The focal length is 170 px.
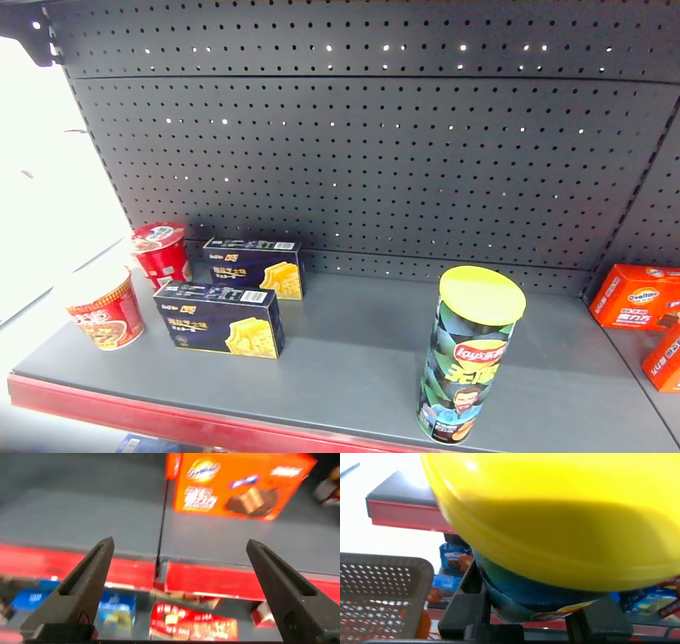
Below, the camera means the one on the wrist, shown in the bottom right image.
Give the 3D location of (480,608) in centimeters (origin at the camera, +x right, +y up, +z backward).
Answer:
(-1.3, -2.4, -7.4)

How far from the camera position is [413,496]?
0.876ft

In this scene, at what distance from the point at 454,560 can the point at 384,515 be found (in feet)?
1.13

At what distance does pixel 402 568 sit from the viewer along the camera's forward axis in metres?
0.25

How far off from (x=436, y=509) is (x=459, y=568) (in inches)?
14.75

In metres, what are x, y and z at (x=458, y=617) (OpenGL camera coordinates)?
(-0.021, -0.026, -0.069)

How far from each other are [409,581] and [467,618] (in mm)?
242

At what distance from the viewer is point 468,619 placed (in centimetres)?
6.9

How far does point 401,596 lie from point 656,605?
802 mm

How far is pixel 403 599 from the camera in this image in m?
0.29

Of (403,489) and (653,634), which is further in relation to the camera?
(653,634)

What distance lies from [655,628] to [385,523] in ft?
2.94

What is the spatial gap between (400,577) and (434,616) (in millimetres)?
322

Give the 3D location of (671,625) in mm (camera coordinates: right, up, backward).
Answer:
(603, -279, -662)

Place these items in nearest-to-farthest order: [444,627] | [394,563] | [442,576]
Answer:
[444,627] → [394,563] → [442,576]

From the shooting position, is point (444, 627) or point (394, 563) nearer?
point (444, 627)

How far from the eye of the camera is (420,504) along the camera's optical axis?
26.1cm

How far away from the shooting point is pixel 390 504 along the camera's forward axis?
255mm

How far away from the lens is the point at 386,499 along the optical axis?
0.845ft

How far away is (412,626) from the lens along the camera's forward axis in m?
0.22

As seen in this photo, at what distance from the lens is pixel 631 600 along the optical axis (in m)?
0.65

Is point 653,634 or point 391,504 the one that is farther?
point 653,634

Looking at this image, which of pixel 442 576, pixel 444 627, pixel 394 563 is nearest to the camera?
pixel 444 627
